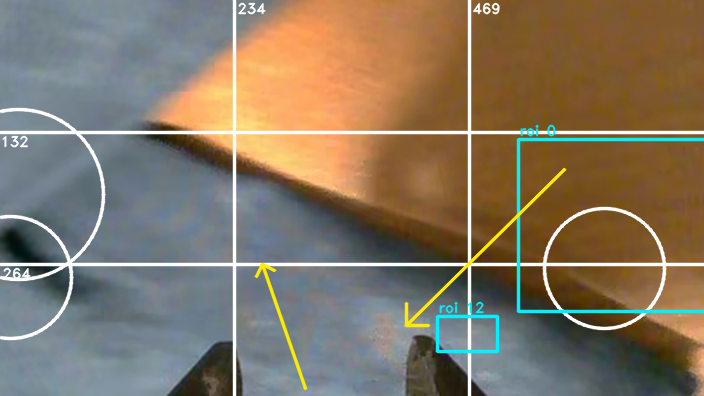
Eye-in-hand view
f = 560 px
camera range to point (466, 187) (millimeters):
131
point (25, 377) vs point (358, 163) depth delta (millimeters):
41
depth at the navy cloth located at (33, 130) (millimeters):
167
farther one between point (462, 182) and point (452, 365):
point (462, 182)
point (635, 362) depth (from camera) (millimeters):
126
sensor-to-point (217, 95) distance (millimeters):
147
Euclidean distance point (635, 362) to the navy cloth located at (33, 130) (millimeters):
175
